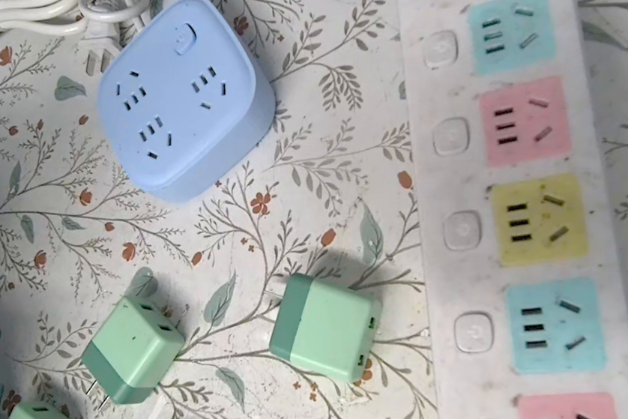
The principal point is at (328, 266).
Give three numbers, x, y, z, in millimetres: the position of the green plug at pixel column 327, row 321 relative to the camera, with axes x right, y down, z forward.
9, 26, 244
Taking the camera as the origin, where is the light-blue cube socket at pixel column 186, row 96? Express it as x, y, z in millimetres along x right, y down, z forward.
-70, -91, 293
